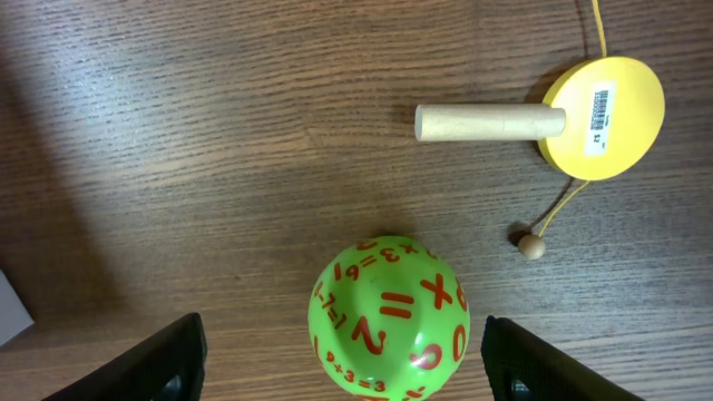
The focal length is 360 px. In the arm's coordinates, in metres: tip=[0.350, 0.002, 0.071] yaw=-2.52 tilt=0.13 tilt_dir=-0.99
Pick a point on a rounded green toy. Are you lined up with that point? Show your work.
Rounded green toy: at (390, 318)
Spot straight below the gripper: (352, 262)
Gap right in the picture ≈ 0.013 m
Gap up in the picture ≈ -0.012 m
Picture right, in the arm's axes = (cos(yaw), sin(yaw)) = (cos(-2.52), sin(-2.52)) = (-0.813, -0.582)
Picture up, in the arm's axes = (-sin(yaw), cos(yaw)) = (0.582, -0.813)
Move = gap right · picture right + gap up · picture up = 0.013 · (-0.813, -0.582) + (-0.012) · (0.582, -0.813) = (-0.018, 0.002) m
Target = tip + move = (0.350, 0.002) + (-0.018, 0.002) = (0.332, 0.004) m
Length of the move = √((-0.018)² + 0.002²) = 0.018 m
Lined up (within 0.02 m)? 0.018 < 0.02, so yes
